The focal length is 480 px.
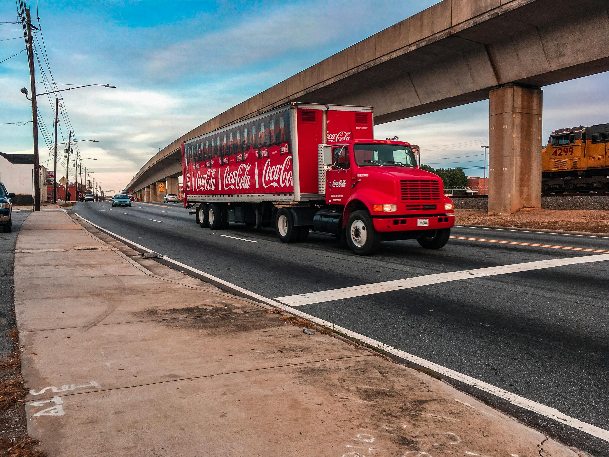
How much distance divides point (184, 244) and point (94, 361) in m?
10.1

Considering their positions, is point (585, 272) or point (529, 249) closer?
point (585, 272)

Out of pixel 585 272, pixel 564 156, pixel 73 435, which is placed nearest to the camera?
pixel 73 435

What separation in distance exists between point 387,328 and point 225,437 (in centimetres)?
298

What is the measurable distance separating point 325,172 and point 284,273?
4614mm

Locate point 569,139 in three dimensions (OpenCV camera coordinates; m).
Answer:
(16.15, -5.40, 29.34)

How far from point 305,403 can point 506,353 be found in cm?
239

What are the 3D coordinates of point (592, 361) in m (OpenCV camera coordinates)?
(2.64, 1.22, 4.41)

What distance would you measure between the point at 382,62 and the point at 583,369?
19.5 m

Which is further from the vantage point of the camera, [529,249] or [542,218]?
[542,218]

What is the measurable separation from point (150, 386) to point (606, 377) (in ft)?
12.2

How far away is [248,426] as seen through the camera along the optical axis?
2.98m

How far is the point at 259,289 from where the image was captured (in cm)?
765

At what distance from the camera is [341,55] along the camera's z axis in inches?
966

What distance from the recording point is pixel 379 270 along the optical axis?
29.8 ft

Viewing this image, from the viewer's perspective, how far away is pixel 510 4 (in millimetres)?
15844

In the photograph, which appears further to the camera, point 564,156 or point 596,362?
point 564,156

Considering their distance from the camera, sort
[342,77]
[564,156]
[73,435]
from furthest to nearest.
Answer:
1. [564,156]
2. [342,77]
3. [73,435]

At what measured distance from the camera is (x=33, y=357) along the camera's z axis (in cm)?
415

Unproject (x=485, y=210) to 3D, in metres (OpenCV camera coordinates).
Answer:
(9.02, -0.90, 24.00)

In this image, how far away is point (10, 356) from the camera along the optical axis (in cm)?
427

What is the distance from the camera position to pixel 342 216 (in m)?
12.0

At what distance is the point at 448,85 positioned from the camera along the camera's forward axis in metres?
21.0
